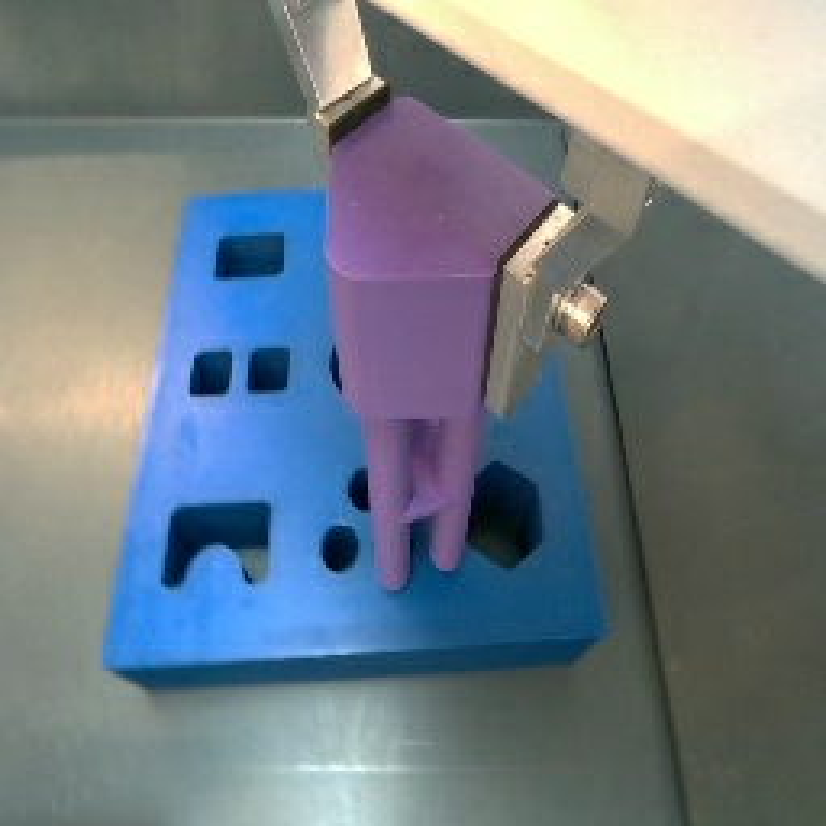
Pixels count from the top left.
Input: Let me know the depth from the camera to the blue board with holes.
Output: Roughly 28.1 centimetres.
